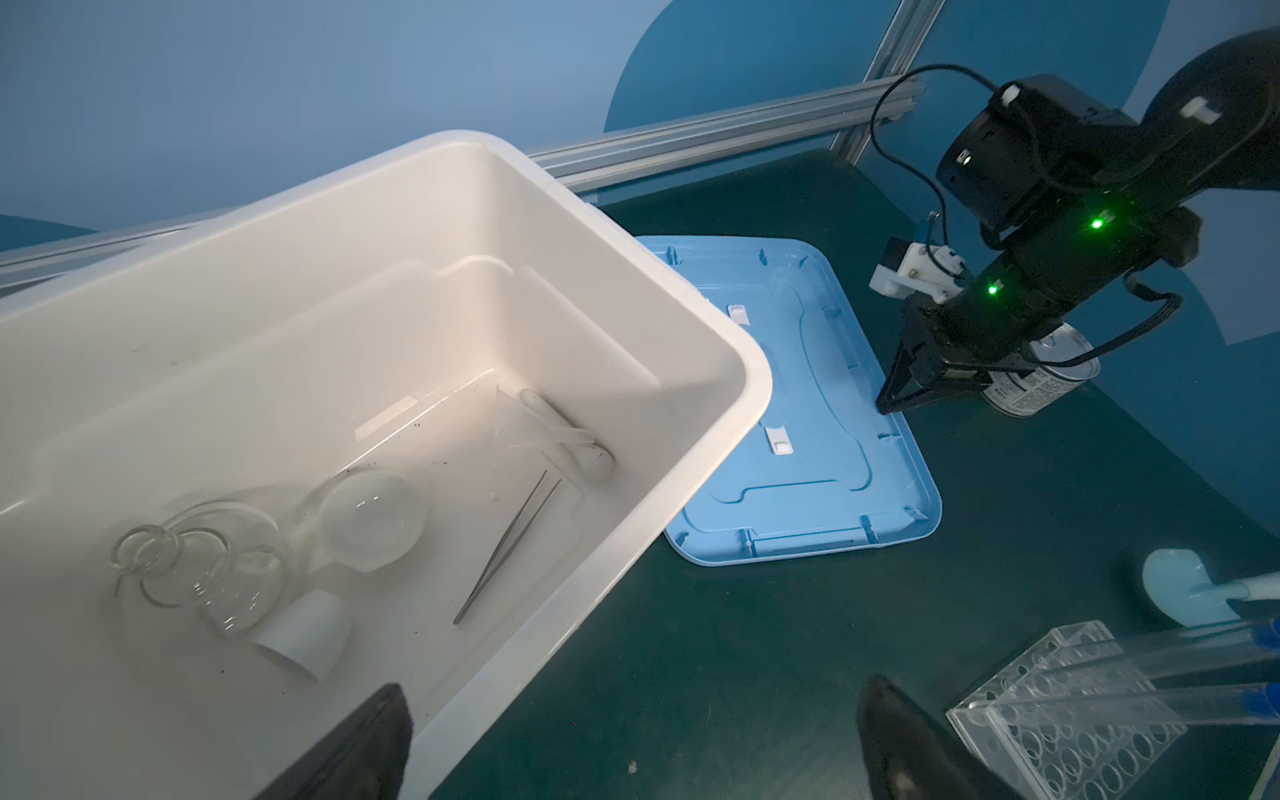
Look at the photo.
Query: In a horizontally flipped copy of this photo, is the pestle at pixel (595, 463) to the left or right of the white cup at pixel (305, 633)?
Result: left
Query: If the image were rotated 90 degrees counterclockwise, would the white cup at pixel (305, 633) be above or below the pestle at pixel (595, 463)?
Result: below
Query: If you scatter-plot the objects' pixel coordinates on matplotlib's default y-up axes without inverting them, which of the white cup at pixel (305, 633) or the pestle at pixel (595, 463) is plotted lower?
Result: the pestle
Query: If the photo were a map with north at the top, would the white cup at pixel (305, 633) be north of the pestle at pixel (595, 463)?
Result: no
